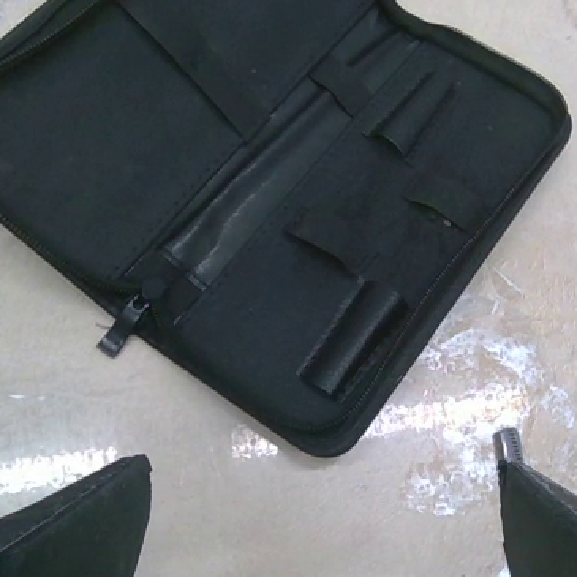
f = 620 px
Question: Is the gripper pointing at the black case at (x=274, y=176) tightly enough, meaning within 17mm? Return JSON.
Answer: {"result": false}

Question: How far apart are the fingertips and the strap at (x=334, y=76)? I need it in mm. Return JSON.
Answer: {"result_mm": 228}

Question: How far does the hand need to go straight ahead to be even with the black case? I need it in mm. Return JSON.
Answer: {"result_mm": 175}

